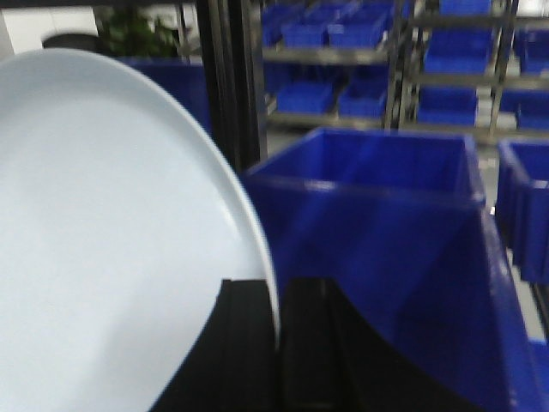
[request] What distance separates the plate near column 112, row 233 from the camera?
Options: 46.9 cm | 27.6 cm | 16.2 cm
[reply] 16.2 cm
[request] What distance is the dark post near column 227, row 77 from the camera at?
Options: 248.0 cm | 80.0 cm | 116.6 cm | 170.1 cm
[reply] 80.0 cm
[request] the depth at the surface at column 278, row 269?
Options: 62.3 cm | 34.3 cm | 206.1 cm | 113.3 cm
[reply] 62.3 cm
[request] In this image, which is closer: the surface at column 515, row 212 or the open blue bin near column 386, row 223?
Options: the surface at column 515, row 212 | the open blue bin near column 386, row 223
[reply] the open blue bin near column 386, row 223
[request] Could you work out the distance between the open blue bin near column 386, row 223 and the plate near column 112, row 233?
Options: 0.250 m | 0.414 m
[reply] 0.414 m
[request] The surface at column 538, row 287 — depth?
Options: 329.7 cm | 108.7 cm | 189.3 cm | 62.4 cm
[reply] 62.4 cm
